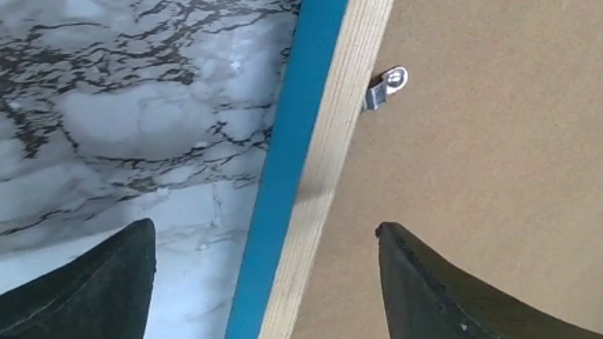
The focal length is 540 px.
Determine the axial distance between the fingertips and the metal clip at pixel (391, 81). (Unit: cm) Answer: Around 4 cm forward.
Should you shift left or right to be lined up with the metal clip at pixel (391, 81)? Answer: Right for the metal clip at pixel (391, 81).
